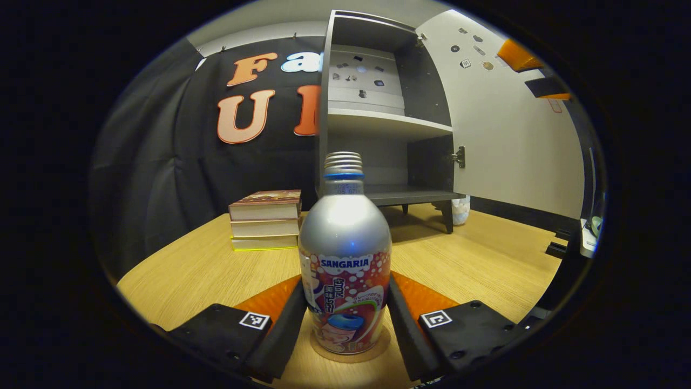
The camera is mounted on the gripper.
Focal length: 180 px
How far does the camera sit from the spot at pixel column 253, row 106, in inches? 25.3 in
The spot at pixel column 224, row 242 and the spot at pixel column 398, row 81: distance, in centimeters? 96.1 cm
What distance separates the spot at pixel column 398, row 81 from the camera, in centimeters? 57.7 cm
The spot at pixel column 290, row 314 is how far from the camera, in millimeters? 77 mm
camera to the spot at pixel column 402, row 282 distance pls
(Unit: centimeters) 10.9 cm
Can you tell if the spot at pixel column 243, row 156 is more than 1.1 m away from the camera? no
